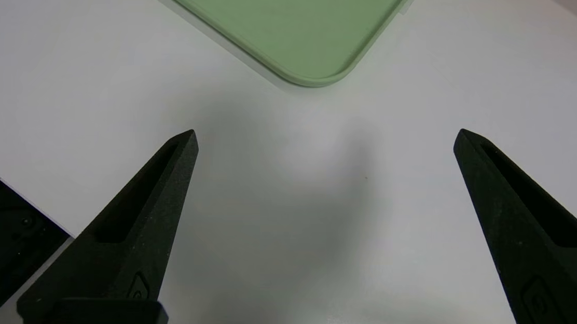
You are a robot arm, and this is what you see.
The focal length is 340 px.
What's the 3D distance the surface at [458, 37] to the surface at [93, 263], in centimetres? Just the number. 27.6
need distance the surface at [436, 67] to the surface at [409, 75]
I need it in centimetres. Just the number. 2.4
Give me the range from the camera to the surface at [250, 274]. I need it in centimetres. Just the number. 18.2
